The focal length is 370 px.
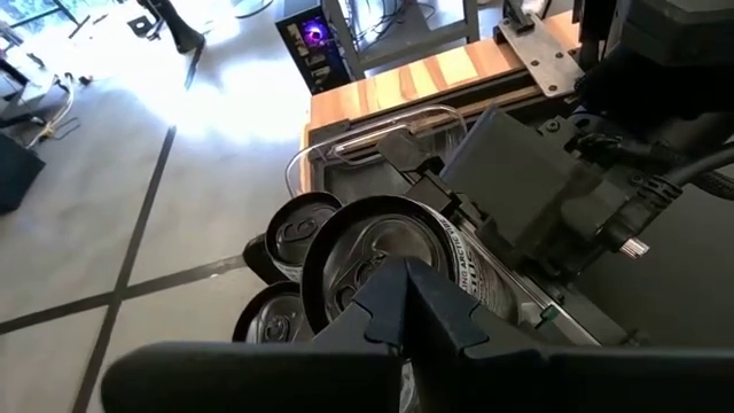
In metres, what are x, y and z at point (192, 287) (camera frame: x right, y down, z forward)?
(-0.751, 0.326, 1.555)

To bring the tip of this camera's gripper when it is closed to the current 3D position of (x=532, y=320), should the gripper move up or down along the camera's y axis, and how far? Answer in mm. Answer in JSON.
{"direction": "down", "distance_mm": 29}

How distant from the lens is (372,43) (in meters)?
2.007

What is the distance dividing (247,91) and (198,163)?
2.073ft

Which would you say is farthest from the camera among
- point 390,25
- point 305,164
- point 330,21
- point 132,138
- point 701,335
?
point 132,138

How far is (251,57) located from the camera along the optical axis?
2.688 m

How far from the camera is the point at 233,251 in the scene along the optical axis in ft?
5.282

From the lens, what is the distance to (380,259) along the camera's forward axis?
12.1 centimetres

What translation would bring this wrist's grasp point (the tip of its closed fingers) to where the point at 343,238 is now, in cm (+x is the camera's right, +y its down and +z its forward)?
(-1.9, -1.0, 1.7)

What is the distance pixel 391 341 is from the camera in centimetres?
6.0

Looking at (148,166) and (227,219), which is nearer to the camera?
(227,219)

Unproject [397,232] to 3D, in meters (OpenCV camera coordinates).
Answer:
(0.009, 0.007, 0.121)

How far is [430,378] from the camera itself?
76 mm

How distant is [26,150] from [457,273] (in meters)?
3.400

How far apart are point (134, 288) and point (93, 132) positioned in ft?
5.695

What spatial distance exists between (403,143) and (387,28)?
2.137 metres

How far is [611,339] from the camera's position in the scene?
153 millimetres

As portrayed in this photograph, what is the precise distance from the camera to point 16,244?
7.008 ft

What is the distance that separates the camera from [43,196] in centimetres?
237.4

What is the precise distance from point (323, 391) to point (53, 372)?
80.73 inches

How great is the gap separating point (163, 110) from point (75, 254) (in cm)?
114.8

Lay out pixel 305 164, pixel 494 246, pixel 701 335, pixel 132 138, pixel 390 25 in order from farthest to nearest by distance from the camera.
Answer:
pixel 132 138 → pixel 390 25 → pixel 305 164 → pixel 701 335 → pixel 494 246

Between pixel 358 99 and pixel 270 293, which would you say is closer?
pixel 270 293

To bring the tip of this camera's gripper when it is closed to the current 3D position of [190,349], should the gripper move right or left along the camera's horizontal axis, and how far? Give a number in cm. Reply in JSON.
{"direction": "left", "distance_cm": 2.7}

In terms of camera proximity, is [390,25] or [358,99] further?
[390,25]

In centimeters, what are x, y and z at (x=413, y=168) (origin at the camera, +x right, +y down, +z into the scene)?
(2.2, -2.1, 18.9)

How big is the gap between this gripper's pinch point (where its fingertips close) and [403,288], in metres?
0.027
